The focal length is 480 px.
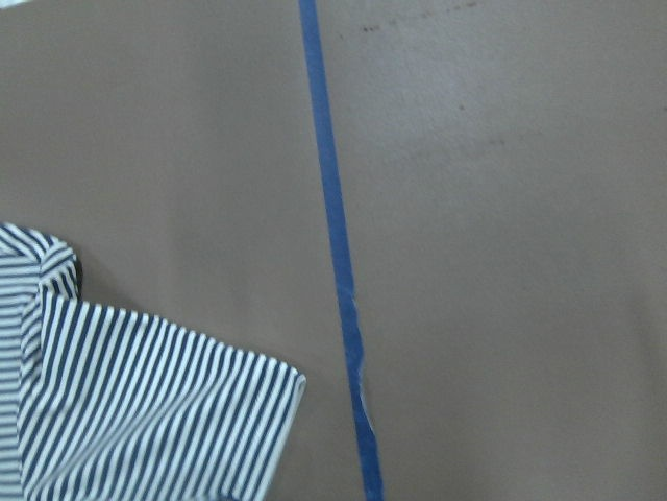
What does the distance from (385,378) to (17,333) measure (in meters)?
0.22

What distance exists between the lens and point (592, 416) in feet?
0.75

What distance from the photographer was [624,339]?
23.2 cm

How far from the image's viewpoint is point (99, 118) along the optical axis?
0.30 meters

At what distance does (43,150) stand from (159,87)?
86 mm

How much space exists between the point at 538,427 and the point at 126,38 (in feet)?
1.08

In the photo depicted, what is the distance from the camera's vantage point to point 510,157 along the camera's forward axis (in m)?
0.26

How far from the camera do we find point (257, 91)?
0.29 meters

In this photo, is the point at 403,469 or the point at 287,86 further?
the point at 287,86

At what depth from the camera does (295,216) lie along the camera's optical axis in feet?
0.89

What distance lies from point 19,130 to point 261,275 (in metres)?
0.19

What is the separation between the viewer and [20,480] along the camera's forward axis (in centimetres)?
27.1

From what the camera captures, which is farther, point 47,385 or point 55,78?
point 55,78

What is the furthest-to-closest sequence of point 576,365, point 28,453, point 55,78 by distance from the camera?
point 55,78 > point 28,453 > point 576,365

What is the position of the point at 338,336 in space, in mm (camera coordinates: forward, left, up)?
(256, -2, -47)

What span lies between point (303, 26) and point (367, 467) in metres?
0.25

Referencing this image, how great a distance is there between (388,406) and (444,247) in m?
0.09

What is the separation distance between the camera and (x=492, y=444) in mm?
235

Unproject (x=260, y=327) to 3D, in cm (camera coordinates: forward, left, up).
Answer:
(26.5, 4.1, -4.3)

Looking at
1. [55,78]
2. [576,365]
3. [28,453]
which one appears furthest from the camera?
[55,78]

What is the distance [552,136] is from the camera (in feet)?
0.83

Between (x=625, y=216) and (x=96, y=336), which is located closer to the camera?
(x=625, y=216)

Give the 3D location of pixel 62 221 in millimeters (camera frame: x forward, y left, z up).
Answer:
(296, 168, 17)
